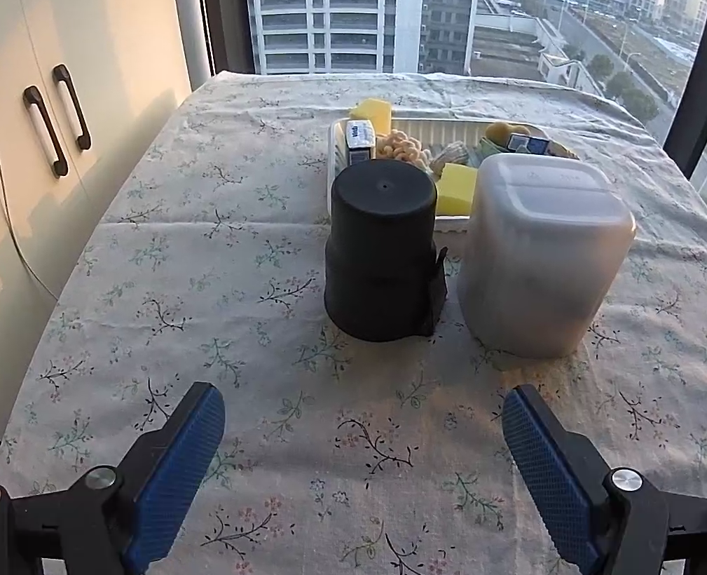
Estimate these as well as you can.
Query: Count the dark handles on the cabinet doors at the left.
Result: Two handles.
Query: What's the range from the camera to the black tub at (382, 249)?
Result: Roughly 27.2 centimetres
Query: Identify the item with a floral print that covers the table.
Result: It is a tablecloth.
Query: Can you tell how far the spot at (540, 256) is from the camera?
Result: Roughly 25.1 centimetres
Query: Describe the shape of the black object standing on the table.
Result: It is roughly cylindrical, with a wider lower part.
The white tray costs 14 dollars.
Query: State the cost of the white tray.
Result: The white tray costs 14 dollars.
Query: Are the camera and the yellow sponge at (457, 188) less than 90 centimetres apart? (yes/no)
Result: Yes
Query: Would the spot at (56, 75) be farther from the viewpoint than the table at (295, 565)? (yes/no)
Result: Yes
